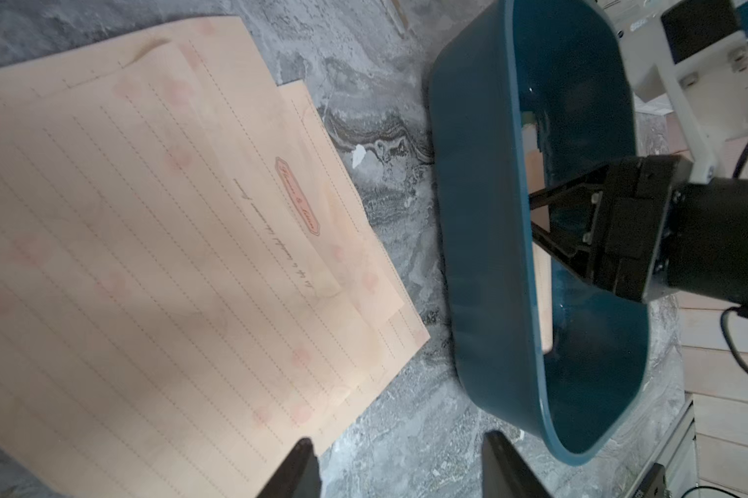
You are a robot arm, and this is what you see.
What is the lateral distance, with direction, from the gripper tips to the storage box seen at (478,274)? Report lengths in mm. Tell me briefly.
From here, 40 mm to the right.
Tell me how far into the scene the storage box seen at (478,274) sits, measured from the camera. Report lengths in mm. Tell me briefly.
172 mm.
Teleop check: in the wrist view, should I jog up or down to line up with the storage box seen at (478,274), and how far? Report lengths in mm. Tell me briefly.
I'd say 3 mm up.
